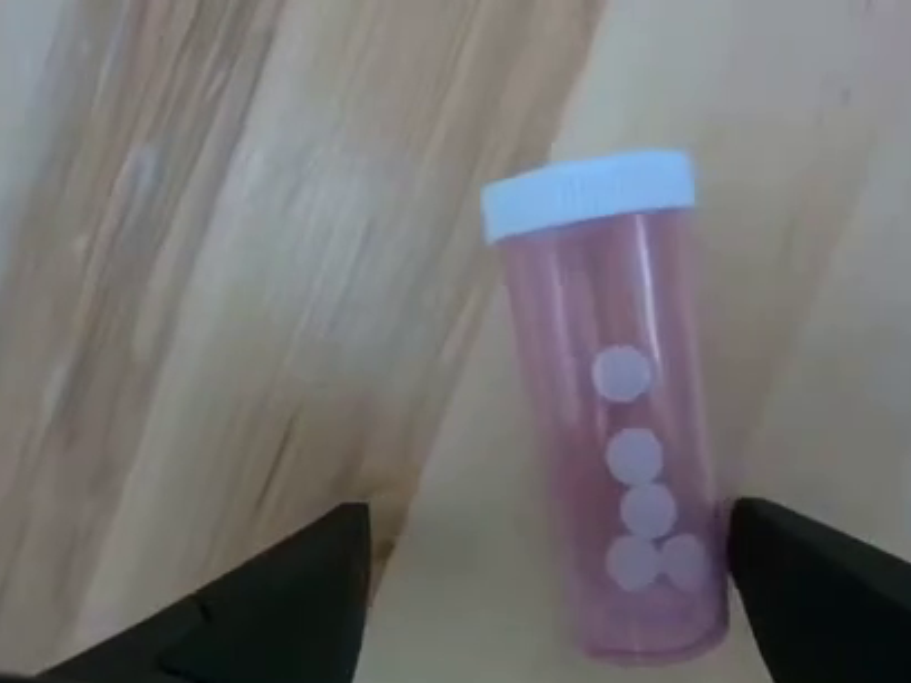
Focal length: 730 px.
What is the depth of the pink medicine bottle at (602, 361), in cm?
10.3
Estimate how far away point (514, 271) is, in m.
0.104
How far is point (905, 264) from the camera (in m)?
0.102
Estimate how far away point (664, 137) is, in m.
0.102
